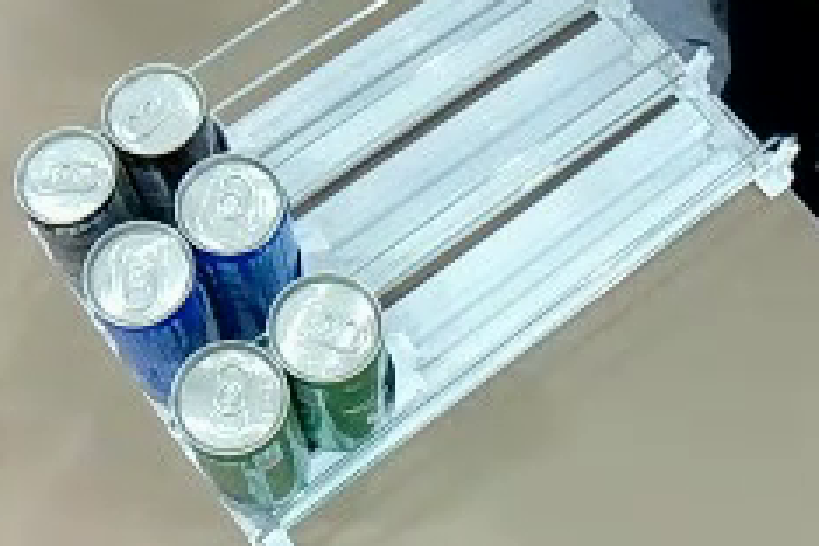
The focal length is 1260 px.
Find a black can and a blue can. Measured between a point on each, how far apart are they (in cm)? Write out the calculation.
Black can: pixel (159, 127), depth ≈ 59.3 cm
Blue can: pixel (145, 295), depth ≈ 54.6 cm
Offset in the image plane ≈ 8.1 cm
Depth offset = 59.3 - 54.6 = 4.7 cm
Straight-line distance = √(offset in the image plane² + depth offset²) = √(8.1² + 4.7²) = 9.4 cm
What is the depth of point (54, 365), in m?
0.674
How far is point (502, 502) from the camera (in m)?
0.665
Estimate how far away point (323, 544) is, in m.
0.649
